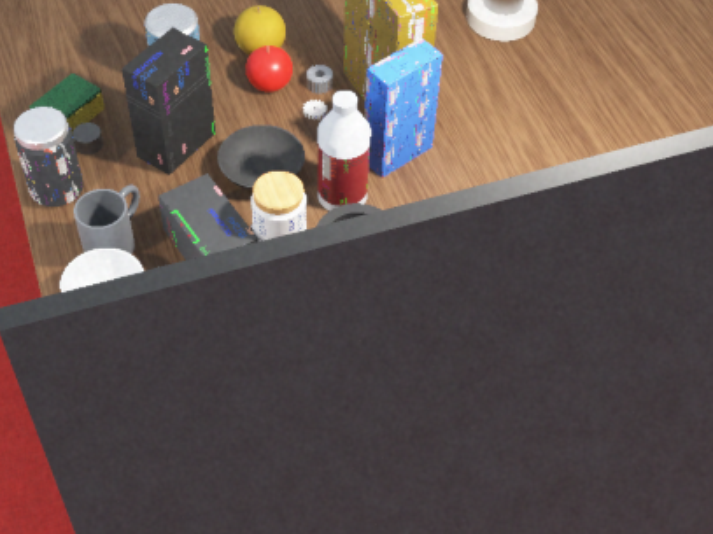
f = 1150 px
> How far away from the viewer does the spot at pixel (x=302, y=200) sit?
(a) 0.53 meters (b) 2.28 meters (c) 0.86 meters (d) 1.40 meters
(d)
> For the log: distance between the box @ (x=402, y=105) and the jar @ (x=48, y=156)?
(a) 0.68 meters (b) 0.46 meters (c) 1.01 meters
(b)
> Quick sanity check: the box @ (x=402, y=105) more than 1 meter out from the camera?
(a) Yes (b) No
(a)
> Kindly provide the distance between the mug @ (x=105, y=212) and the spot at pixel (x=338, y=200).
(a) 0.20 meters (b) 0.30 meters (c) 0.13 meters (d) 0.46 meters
(b)
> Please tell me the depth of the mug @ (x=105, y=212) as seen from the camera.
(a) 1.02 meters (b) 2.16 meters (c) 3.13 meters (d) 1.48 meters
(d)
